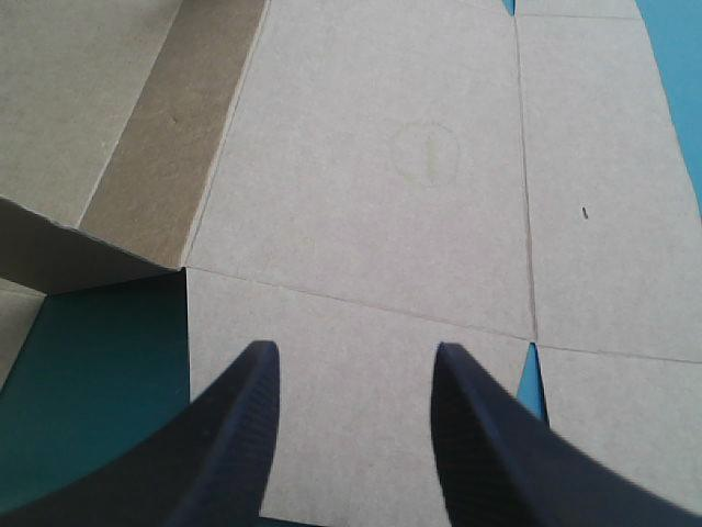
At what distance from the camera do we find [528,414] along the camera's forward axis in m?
0.090

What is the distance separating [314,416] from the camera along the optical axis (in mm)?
258

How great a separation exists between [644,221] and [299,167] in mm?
207

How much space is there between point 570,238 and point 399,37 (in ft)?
0.652

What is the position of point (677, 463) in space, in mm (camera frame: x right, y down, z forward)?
(150, 103, 250)

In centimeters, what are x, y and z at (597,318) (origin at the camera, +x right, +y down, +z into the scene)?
(13.0, 4.3, 28.7)

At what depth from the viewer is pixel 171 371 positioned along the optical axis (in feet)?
0.902

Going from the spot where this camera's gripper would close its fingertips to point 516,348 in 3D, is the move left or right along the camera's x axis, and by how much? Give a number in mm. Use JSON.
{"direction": "right", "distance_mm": 84}

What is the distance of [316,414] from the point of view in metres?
0.259

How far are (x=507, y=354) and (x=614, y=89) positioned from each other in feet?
0.708

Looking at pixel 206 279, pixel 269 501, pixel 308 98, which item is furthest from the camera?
pixel 308 98

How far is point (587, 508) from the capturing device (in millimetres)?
63

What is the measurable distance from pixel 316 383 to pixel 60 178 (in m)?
0.206

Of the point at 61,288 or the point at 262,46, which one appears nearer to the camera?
the point at 61,288

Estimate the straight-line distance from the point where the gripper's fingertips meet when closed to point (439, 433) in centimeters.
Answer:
2.1

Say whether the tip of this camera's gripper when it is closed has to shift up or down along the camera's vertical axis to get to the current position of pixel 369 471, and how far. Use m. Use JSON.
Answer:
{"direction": "down", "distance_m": 0.073}

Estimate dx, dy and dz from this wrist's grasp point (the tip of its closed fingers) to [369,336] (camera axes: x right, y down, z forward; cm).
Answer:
(0.9, 1.9, 15.8)

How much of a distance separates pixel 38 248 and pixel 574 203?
0.285 meters

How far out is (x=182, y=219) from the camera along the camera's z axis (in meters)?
0.303

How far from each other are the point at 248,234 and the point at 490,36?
0.787 ft

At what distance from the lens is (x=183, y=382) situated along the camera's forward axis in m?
0.272

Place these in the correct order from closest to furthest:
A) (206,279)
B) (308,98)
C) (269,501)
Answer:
1. (269,501)
2. (206,279)
3. (308,98)

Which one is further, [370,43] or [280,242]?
[370,43]

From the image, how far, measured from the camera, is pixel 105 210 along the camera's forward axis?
1.049 feet

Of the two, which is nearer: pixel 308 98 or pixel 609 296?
pixel 609 296

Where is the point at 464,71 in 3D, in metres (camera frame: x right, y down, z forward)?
(0.082, -0.118, 0.388)

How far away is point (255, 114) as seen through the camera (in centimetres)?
36.5
